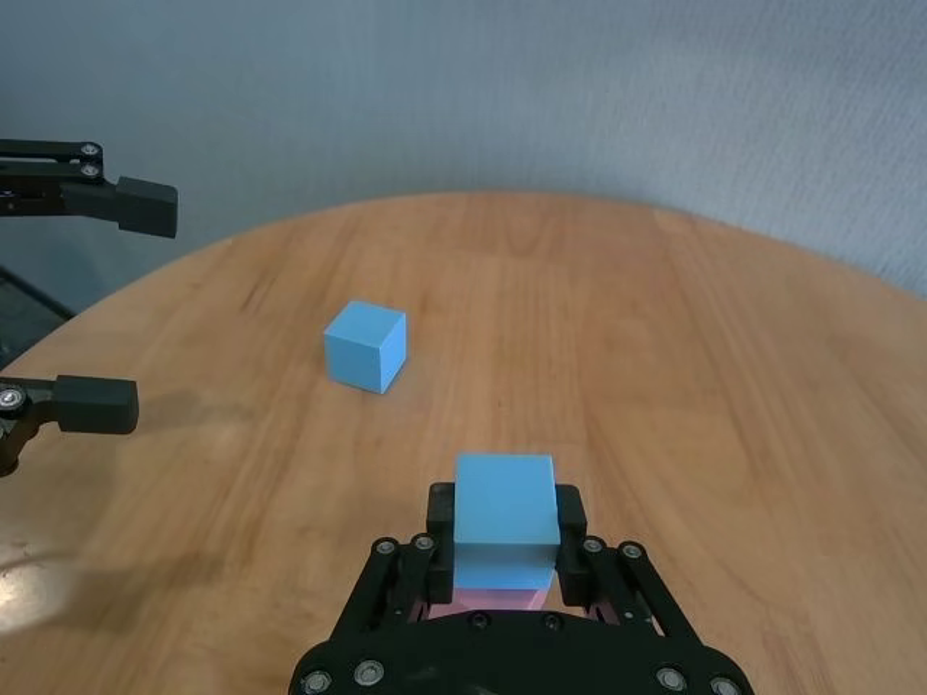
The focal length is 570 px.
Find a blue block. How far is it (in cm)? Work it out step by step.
Location: (365, 339)
Opposite edges: (325, 335), (405, 356)
Size in the image = √((405 - 325)² + (356 - 335)²) = 83 px
Physical size ≈ 4.2 cm
Distance = focal length × physical size / size in the image = 570 × 4.2 / 83 = 28.8 cm
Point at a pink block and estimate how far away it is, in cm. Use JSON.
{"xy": [516, 600], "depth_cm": 16.5}
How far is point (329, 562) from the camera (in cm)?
21.4
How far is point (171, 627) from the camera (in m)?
0.192
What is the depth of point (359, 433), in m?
0.264
